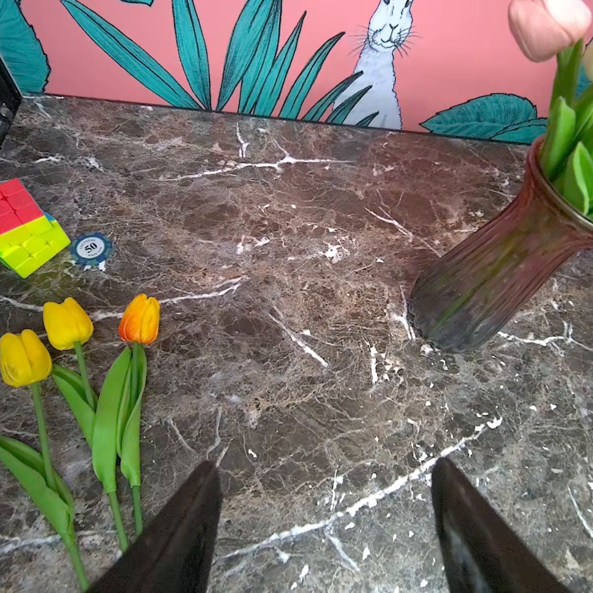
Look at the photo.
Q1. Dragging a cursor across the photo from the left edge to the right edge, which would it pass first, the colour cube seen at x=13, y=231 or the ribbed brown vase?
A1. the colour cube

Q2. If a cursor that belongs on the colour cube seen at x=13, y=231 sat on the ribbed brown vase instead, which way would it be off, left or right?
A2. right

